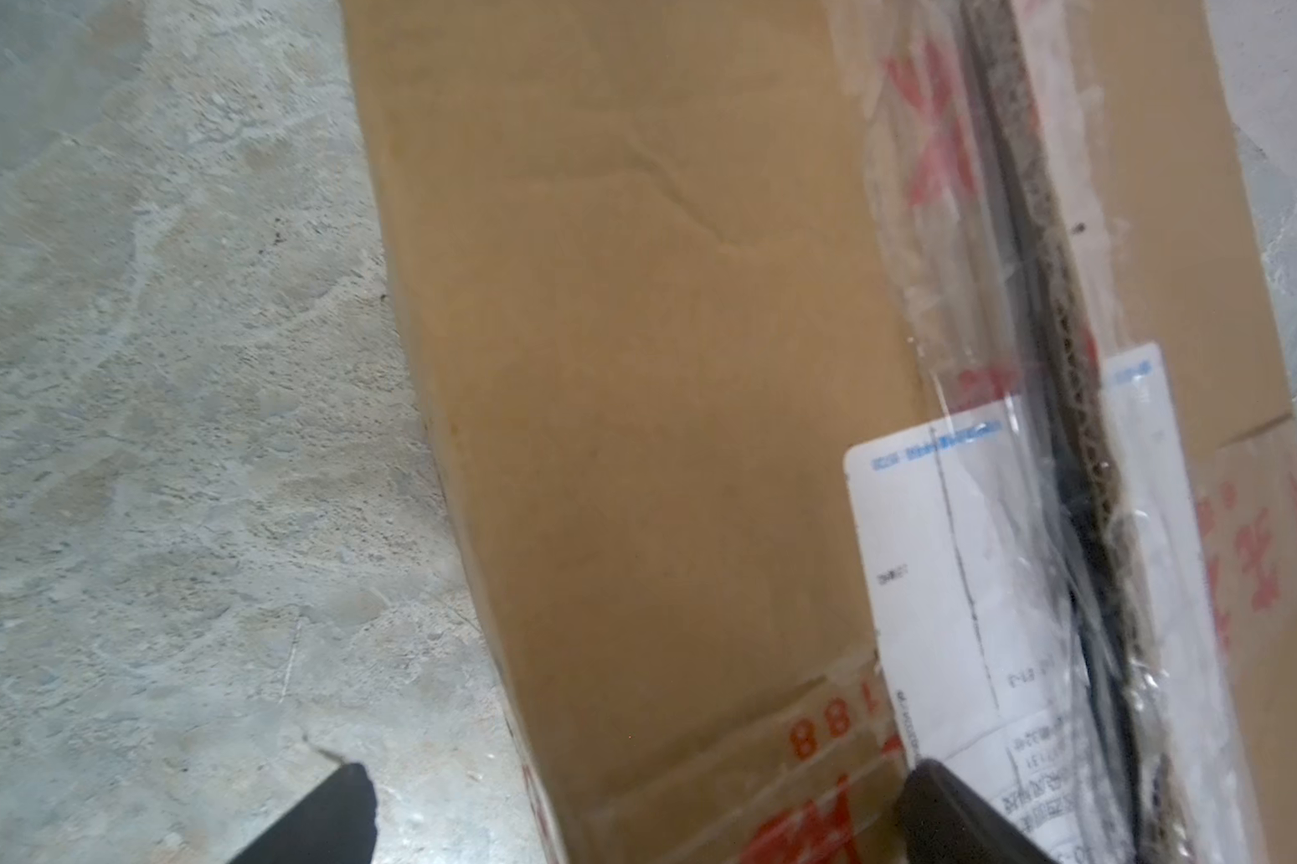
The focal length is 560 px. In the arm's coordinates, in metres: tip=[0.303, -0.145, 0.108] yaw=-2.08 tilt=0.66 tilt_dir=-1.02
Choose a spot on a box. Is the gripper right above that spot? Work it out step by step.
Box: pixel (642, 371)
Going straight down, the gripper lands at: (628, 795)
Error right in the picture ≈ -0.006 m (as if seen from straight overhead; perspective puts the point's pixel right of the landing spot)
Error up in the picture ≈ 0.062 m
Picture right, in the arm's axes = (cos(yaw), sin(yaw)) = (cos(-2.08), sin(-2.08)) = (-0.487, -0.873)
Picture up, in the arm's axes = (-sin(yaw), cos(yaw)) = (0.873, -0.487)
Move = error right · picture right + error up · picture up = -0.006 · (-0.487, -0.873) + 0.062 · (0.873, -0.487) = (0.057, -0.025) m
Goal = tip + move = (0.303, -0.145) + (0.057, -0.025) = (0.360, -0.170) m
Length of the move = √(0.057² + (-0.025)²) = 0.062 m
Lined up (within 0.02 m)? 0.062 ≥ 0.02, so no
